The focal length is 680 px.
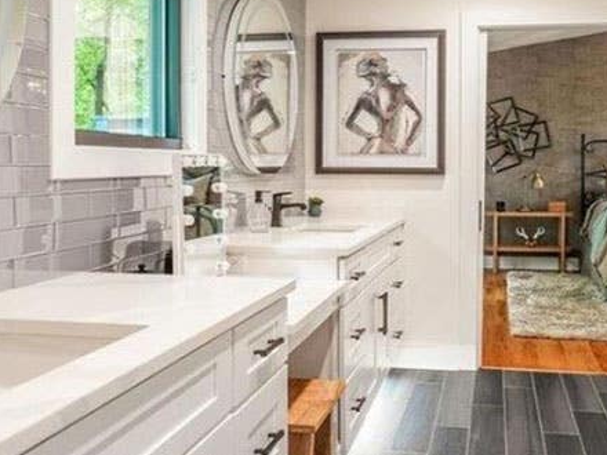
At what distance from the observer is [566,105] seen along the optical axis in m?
7.45

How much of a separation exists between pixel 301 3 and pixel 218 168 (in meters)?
1.93

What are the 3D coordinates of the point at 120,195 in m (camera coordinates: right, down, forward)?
(-0.55, -0.11, 2.18)

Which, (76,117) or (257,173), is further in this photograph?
(257,173)

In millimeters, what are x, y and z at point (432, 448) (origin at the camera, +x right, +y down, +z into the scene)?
(550, 908, 2906)

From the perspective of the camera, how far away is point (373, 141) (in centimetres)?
399

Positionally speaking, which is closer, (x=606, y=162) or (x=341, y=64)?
(x=341, y=64)

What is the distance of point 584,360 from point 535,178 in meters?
3.92

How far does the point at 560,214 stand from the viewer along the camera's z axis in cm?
706

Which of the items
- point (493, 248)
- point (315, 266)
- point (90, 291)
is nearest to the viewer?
point (90, 291)

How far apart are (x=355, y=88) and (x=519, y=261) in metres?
4.21

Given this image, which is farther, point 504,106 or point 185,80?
point 504,106

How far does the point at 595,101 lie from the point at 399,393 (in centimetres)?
519

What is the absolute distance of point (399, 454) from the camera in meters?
2.87

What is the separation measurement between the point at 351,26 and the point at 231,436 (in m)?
3.04

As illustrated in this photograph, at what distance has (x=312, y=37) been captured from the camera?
160 inches

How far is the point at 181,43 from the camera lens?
2.61 m

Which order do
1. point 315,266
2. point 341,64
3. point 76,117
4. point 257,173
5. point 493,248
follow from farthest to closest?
point 493,248 > point 341,64 > point 257,173 > point 315,266 > point 76,117

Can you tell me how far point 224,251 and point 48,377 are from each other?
1410mm

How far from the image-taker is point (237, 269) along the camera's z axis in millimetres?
2653

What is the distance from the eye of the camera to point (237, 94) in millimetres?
3041

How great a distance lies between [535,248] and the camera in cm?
725

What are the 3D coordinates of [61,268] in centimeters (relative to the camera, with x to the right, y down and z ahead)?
(-61, 10, 187)
